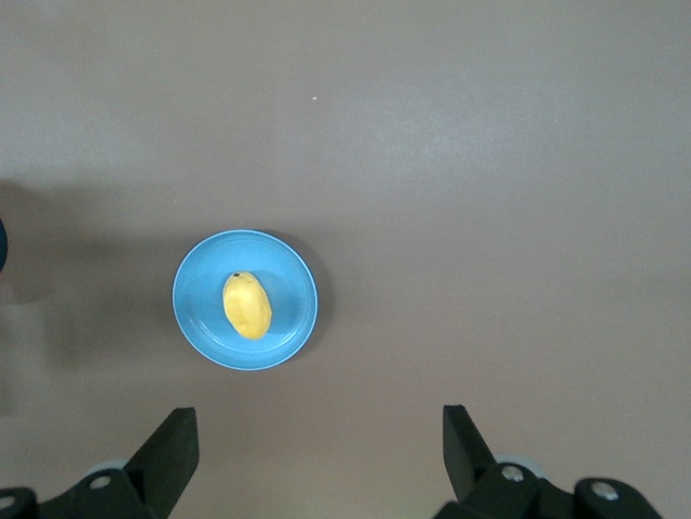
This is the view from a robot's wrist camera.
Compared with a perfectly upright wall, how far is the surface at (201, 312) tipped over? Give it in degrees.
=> 82 deg
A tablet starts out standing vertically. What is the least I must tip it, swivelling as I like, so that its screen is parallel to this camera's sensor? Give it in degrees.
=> 80 deg
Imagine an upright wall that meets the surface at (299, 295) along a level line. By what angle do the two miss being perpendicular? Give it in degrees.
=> 16 deg
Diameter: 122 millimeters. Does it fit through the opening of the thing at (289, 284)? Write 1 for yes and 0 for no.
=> 1
